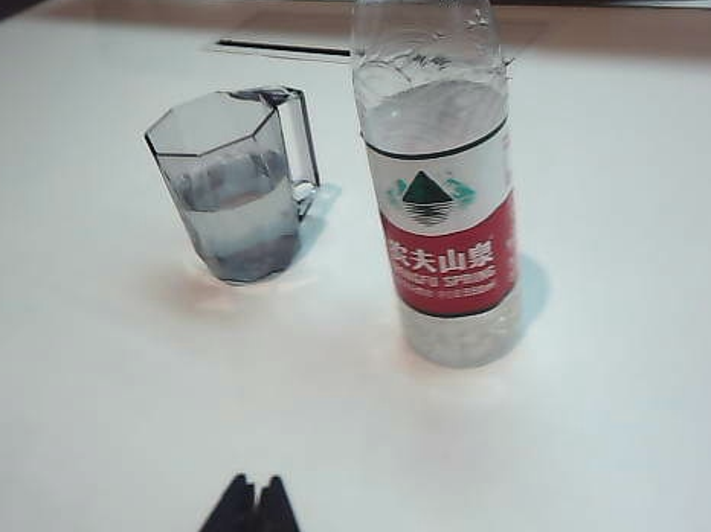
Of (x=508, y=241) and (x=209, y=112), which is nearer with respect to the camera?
(x=508, y=241)

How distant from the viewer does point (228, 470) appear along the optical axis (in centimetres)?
33.6

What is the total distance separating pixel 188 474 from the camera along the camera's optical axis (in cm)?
33.8

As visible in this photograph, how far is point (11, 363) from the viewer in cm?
42.8

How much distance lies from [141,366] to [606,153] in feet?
1.097

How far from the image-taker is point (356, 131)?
1.885 ft

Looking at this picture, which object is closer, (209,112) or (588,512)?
(588,512)

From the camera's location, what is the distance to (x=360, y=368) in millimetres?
371

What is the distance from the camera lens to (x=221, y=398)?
0.372m

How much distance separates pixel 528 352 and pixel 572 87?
287mm

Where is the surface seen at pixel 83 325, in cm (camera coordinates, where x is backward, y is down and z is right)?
(-44.5, 3.9, -17.6)

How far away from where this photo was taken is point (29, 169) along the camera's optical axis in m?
0.644

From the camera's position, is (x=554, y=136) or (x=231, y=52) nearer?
(x=554, y=136)

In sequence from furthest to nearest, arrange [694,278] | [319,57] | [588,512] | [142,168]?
1. [319,57]
2. [142,168]
3. [694,278]
4. [588,512]

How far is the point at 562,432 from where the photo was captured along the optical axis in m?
0.319

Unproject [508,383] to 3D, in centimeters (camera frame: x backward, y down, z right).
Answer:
(-34.6, 5.7, 7.5)

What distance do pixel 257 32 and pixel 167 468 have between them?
608mm

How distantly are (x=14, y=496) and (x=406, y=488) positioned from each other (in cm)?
19.8

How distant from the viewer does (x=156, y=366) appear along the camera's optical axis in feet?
1.315

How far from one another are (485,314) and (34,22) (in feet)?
3.354

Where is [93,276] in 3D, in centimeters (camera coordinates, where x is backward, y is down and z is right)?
(-48.5, 0.8, -18.5)

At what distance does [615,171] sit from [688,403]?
7.47 inches

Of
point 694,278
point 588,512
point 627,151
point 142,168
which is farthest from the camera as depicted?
point 142,168
